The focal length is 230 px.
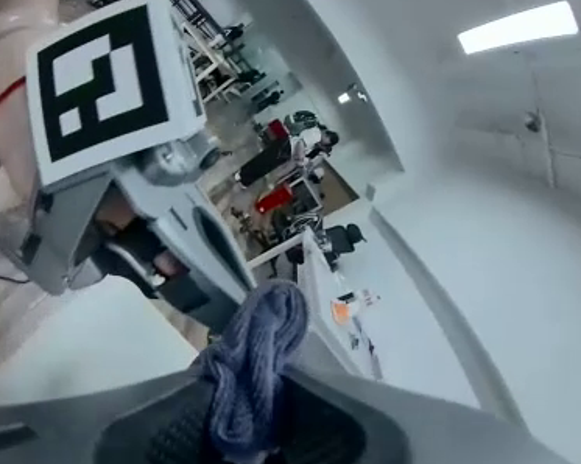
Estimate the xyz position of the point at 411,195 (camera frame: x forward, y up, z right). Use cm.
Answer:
(299.1, 48.6, 159.6)

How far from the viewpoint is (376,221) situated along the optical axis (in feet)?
10.282

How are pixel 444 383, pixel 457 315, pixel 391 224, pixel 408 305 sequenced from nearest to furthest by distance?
pixel 444 383 → pixel 457 315 → pixel 408 305 → pixel 391 224

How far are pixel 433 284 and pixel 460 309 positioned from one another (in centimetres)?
36.6

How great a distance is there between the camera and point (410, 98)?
10.274ft

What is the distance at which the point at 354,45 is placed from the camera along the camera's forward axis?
112.49 inches

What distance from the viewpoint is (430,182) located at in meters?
2.911

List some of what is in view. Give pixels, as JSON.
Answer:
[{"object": "cloth", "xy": [254, 358]}]

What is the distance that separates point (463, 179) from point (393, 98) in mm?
1540

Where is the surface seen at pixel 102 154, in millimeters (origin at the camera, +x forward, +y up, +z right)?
(70, 31, -69)

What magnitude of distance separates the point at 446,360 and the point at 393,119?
125.51 inches

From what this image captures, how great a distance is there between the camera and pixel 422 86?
9.933ft

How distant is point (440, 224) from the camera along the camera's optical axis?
7.444ft

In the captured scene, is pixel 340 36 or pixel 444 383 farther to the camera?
pixel 340 36

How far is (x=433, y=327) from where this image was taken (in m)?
1.582

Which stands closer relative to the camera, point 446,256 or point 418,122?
point 446,256

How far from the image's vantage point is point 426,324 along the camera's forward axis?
164.5 cm

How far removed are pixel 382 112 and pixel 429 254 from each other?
2.250m
